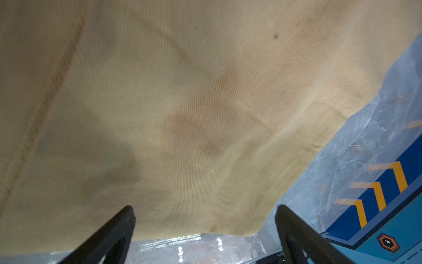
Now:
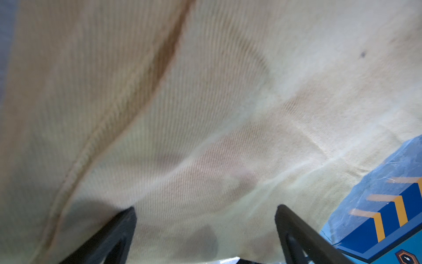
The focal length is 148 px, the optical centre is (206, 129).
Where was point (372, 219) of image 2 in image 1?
[354, 206]
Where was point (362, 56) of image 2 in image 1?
[275, 38]
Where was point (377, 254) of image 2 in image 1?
[360, 240]
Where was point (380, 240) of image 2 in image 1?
[362, 226]
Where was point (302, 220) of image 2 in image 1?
on the gripper
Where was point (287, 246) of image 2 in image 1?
on the gripper
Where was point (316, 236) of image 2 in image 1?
on the gripper
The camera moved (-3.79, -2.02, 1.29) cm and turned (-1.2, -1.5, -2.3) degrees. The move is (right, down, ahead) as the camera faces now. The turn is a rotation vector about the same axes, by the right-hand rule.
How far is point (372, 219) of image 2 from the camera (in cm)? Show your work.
Same point in image 1: (354, 206)
Lens distortion: small, but non-square pixels can throw off triangulation
Estimated depth: about 52.6 cm
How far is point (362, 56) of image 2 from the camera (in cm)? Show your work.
Same point in image 1: (275, 38)
Lens distortion: small, but non-square pixels can throw off triangulation
Estimated depth: about 8.8 cm
